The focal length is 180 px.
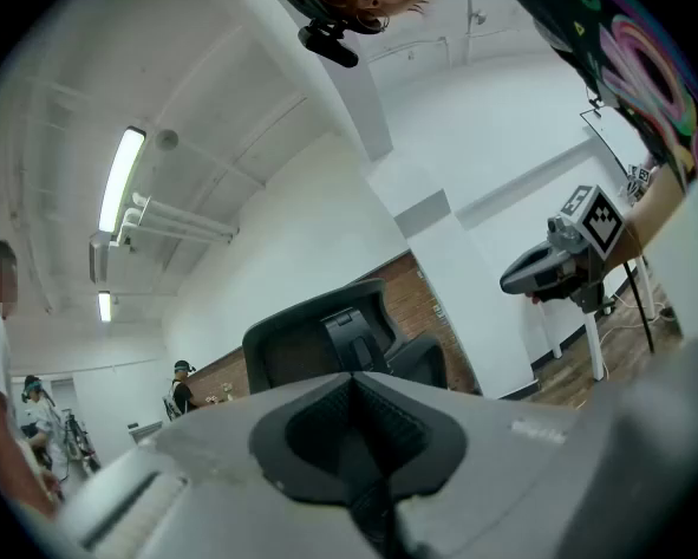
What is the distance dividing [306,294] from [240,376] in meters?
1.68

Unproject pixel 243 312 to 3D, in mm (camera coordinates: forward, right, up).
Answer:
(1858, -1214, -384)

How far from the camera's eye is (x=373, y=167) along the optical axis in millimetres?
1165

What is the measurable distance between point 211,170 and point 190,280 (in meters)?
1.88

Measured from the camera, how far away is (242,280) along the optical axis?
1.87 meters

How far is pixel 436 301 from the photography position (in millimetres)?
1221

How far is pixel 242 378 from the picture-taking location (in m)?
2.02

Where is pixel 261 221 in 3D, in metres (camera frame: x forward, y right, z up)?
(1.789, -0.959, 0.641)

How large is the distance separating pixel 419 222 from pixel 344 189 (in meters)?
0.75

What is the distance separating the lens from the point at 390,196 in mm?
1101

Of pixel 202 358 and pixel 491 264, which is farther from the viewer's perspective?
pixel 202 358

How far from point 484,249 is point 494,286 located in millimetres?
258

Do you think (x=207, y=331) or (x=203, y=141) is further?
(x=207, y=331)

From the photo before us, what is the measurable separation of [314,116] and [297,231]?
117.5 cm

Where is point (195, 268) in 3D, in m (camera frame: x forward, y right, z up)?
(2.268, -2.407, 0.171)

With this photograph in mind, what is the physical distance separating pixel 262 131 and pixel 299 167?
19.98 inches

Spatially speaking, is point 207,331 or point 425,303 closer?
point 425,303

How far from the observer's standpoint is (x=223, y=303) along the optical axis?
1994 millimetres

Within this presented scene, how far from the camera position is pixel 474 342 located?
1017 millimetres

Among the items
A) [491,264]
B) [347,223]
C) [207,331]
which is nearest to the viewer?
[491,264]

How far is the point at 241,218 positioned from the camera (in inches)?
75.20

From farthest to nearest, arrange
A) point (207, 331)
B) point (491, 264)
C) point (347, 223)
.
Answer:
point (207, 331) > point (347, 223) > point (491, 264)

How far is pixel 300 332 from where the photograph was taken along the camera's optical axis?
0.785 ft
